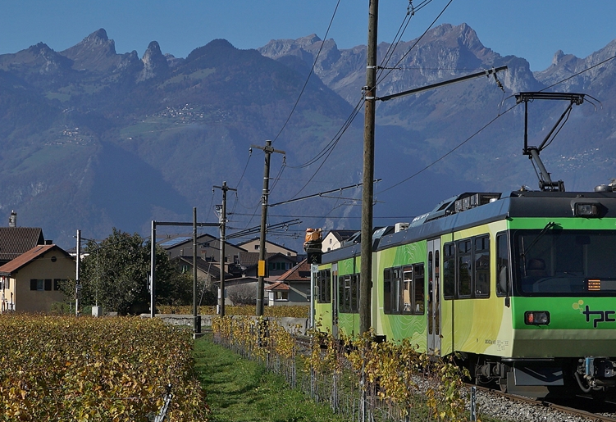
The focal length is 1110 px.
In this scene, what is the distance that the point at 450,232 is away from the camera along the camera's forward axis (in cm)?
2011

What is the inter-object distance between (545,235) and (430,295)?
5.39 meters

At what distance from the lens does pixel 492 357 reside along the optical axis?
60.8ft

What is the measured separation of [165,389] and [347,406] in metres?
5.81

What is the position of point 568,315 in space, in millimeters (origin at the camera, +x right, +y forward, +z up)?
(3919, 16593, -1573)

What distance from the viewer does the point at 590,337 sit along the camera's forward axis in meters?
16.6

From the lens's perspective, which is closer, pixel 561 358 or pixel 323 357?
pixel 561 358

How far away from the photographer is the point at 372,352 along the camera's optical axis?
1594cm

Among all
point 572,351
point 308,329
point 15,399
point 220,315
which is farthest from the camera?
point 220,315

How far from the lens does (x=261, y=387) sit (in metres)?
24.4

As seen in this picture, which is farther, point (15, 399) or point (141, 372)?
point (141, 372)

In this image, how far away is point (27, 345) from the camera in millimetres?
25657

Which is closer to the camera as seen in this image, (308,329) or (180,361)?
(180,361)

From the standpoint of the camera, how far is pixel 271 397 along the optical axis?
21.8 m

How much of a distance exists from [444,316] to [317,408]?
343cm

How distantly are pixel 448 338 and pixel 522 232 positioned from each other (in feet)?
13.8

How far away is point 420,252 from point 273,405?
468 centimetres

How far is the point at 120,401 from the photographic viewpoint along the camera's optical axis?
10699 millimetres

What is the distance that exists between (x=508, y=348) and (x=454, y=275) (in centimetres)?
311

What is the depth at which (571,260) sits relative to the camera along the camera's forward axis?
16754 millimetres

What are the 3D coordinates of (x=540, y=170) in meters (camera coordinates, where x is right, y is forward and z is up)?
(4.22, 20.02, 0.73)

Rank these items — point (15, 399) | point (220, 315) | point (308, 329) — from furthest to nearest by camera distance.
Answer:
point (220, 315)
point (308, 329)
point (15, 399)

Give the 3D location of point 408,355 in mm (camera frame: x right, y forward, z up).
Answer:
(1343, 14887, -1936)
